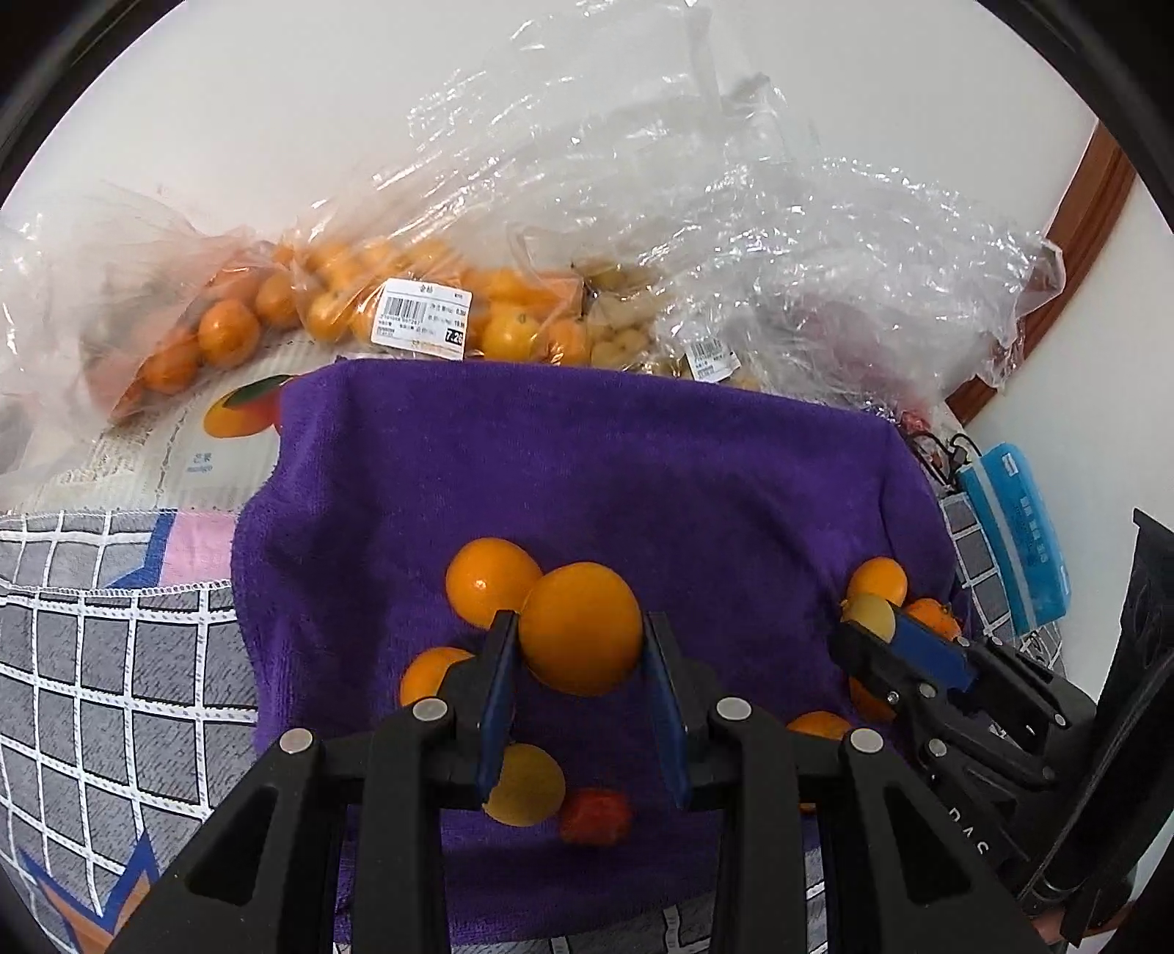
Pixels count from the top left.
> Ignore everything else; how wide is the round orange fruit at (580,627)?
3.0 cm
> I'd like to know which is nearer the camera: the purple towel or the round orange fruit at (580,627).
the round orange fruit
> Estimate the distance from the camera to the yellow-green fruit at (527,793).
11.3 cm
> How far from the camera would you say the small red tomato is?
11.5 cm
